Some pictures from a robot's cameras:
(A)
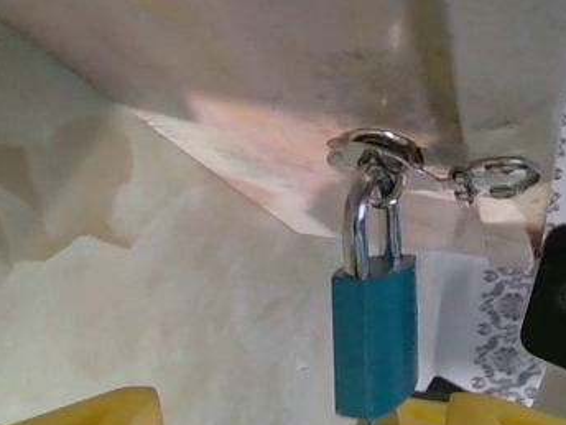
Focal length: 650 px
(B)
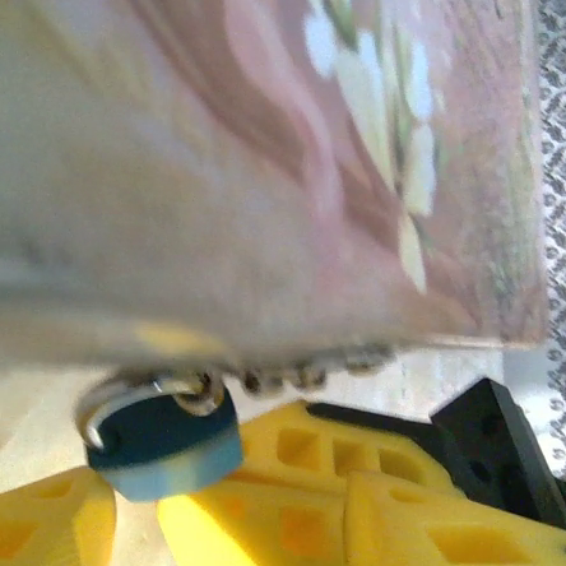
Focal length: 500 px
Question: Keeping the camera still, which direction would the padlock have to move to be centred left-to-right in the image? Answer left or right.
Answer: right

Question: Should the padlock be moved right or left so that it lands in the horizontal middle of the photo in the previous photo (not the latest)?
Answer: left

